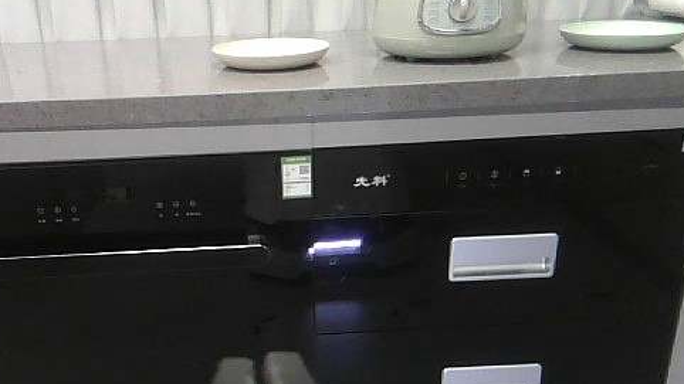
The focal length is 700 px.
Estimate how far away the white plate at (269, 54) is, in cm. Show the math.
Physical span ≈ 17.2 cm
Edges: (216, 57), (325, 51)
Apparent span = √((325 − 216)² + (57 − 51)²) = 109 px
Distance = focal length × physical span ÷ apparent span = 700 × 17.2 ÷ 109 = 110.5 cm
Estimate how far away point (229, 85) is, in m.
1.007
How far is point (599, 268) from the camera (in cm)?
109.6
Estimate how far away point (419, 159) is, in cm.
101.7
